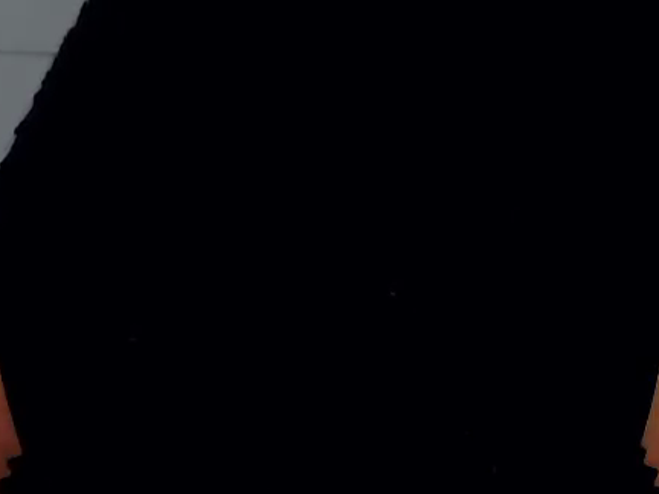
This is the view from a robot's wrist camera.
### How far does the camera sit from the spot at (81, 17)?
29.5 centimetres or so.

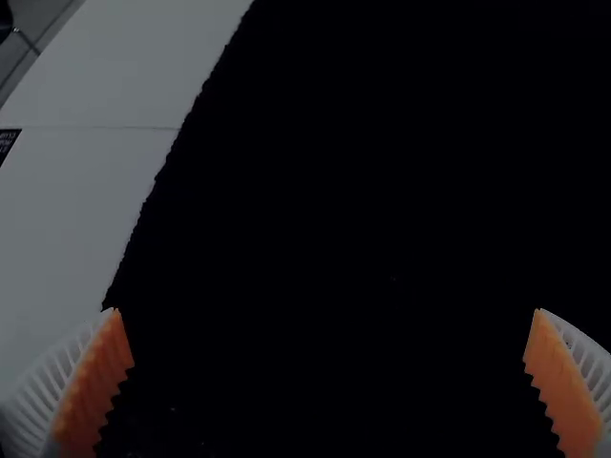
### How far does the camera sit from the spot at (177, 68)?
34.7 centimetres or so.

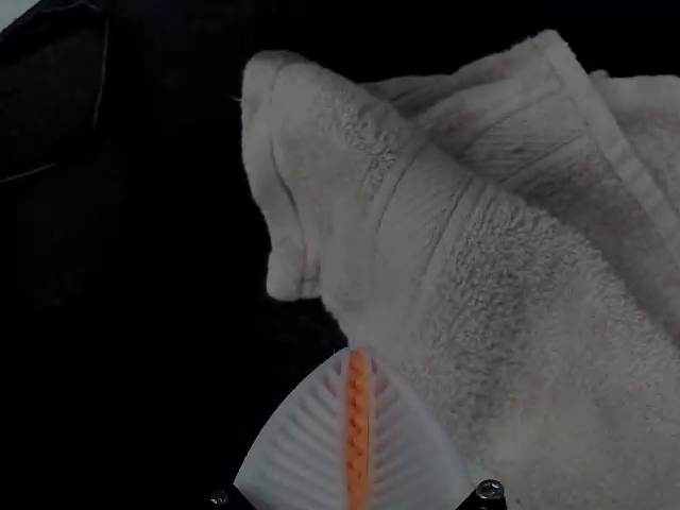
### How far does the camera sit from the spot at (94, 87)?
29.5 centimetres or so.

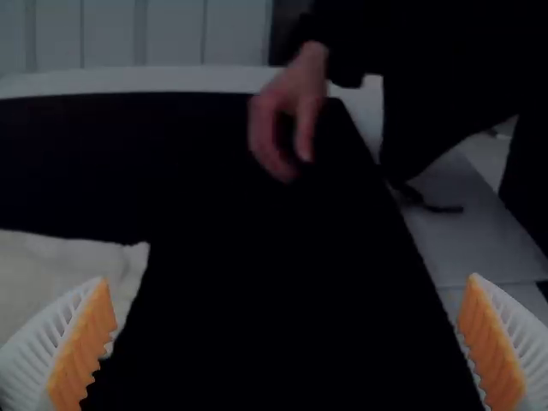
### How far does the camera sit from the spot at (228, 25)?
327.8 centimetres or so.

